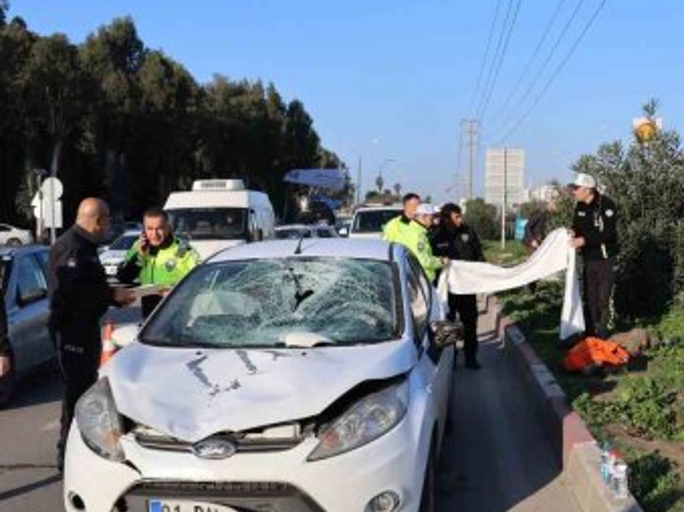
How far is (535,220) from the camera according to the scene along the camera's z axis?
17000 mm

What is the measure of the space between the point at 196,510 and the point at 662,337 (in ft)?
25.9

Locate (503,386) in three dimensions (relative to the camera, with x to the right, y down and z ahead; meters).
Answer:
(1.60, 1.30, 9.94)

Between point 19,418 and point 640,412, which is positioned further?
point 19,418

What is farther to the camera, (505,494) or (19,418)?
(19,418)

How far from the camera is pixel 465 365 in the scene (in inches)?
442

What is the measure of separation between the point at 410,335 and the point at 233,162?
67662mm

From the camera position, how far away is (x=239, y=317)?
5.70 m

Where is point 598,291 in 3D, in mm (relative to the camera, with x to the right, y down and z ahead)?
(2657, 364, 10300)

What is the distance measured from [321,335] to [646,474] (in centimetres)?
208

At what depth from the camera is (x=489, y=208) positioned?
4799 centimetres

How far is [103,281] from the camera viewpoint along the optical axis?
6960 millimetres

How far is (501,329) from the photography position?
1376 centimetres

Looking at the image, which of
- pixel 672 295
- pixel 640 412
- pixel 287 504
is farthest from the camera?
pixel 672 295

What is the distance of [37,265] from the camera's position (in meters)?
10.8

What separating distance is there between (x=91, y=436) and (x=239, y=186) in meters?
18.4

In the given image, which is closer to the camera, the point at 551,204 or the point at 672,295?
the point at 672,295

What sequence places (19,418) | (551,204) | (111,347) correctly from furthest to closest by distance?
(551,204) > (19,418) > (111,347)

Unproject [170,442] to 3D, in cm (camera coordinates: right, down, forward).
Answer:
(-74, 81, 445)

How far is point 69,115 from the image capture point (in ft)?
167

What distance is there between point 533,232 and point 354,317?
38.5 feet

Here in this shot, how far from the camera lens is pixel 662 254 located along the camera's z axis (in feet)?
41.7

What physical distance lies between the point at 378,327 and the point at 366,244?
3.99 feet
